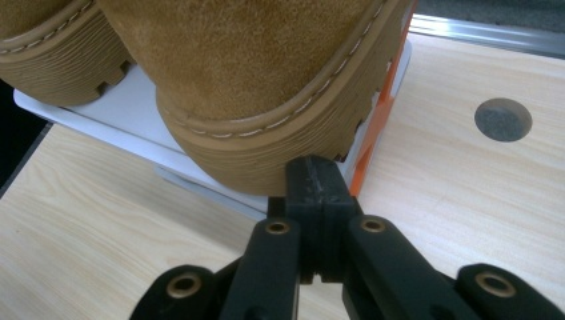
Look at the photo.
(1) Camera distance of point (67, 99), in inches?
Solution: 6.9 in
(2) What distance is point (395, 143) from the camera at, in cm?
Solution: 30.4 cm
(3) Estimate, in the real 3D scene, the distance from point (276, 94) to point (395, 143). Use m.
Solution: 0.233 m
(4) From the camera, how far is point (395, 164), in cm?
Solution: 29.7 cm
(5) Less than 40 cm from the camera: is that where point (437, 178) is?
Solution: yes
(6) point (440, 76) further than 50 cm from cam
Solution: no
